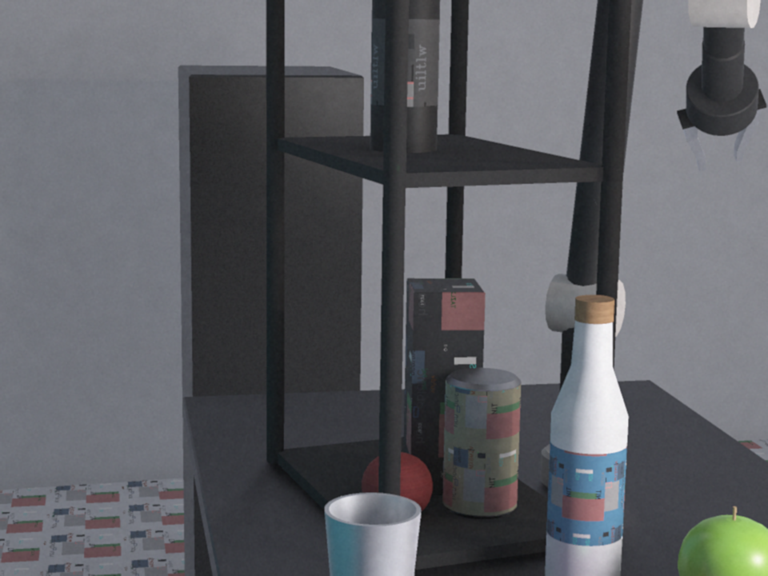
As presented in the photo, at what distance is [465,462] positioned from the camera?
1.238 metres

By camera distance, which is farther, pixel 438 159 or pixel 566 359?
pixel 566 359

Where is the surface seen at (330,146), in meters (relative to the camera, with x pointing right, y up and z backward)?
(-0.048, 0.128, -1.292)

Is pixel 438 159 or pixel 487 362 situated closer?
pixel 438 159

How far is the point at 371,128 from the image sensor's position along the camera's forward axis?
126.6 centimetres

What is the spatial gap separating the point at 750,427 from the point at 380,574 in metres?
3.252

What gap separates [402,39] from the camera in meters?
1.065

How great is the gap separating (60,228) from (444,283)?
90.17 inches

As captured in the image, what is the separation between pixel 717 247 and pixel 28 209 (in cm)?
182.3

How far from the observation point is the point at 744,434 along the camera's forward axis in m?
4.021

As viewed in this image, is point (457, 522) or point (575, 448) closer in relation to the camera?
point (575, 448)

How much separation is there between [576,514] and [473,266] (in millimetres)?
2623

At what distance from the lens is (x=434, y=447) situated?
1299 mm

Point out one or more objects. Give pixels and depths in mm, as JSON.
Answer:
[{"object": "box", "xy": [434, 357], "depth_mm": 1282}]

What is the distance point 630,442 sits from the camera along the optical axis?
4.969ft

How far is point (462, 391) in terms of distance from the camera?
1229 millimetres

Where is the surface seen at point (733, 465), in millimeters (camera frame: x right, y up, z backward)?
(354, -180, -1445)

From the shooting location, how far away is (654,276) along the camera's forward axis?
3857mm
